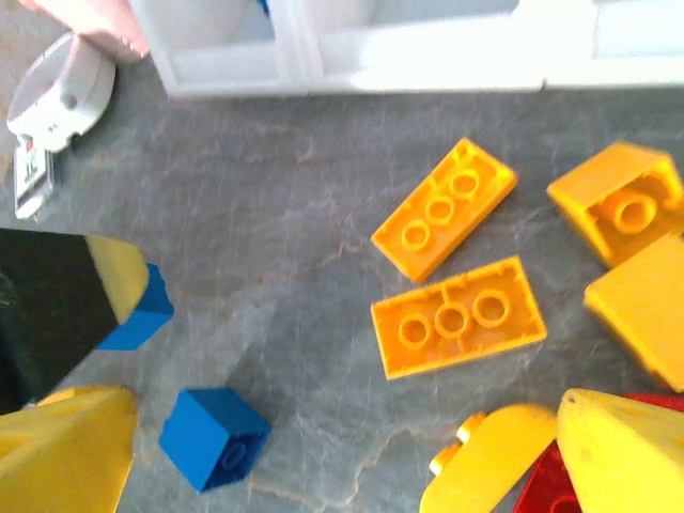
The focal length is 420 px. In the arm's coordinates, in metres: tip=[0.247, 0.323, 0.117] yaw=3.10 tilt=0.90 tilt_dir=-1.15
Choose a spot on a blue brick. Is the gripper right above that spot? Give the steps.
Blue brick: at (153, 312)
Going straight down, the gripper lands at: (463, 400)
Offset right in the picture ≈ -0.124 m
Offset up in the picture ≈ 0.039 m
Picture right, in the arm's axes = (cos(yaw), sin(yaw)) = (cos(3.10), sin(3.10)) = (-0.999, 0.042)
Picture up, in the arm's axes = (-sin(yaw), cos(yaw)) = (-0.042, -0.999)
Move = offset right × picture right + offset up × picture up = -0.124 × (-0.999, 0.042) + 0.039 × (-0.042, -0.999) = (0.122, -0.044) m
Target = tip + move = (0.247, 0.323) + (0.122, -0.044) = (0.369, 0.279) m
Length of the move = √(0.122² + (-0.044)²) = 0.130 m
Lined up (within 0.02 m)? 0.130 ≥ 0.02, so no
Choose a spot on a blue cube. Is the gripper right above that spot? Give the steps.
Blue cube: at (215, 435)
Going straight down, the gripper lands at: (463, 400)
Offset right in the picture ≈ -0.107 m
Offset up in the picture ≈ -0.015 m
Picture right, in the arm's axes = (cos(yaw), sin(yaw)) = (cos(3.10), sin(3.10)) = (-0.999, 0.042)
Picture up, in the arm's axes = (-sin(yaw), cos(yaw)) = (-0.042, -0.999)
Move = offset right × picture right + offset up × picture up = -0.107 × (-0.999, 0.042) + (-0.015) × (-0.042, -0.999) = (0.108, 0.010) m
Target = tip + move = (0.247, 0.323) + (0.108, 0.010) = (0.355, 0.333) m
Length of the move = √(0.108² + 0.010²) = 0.108 m
Lined up (within 0.02 m)? 0.108 ≥ 0.02, so no
